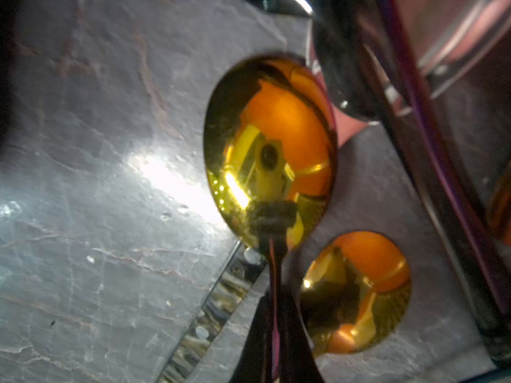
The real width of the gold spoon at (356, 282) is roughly 4 centimeters.
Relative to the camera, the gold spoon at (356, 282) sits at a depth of 9 centimeters.
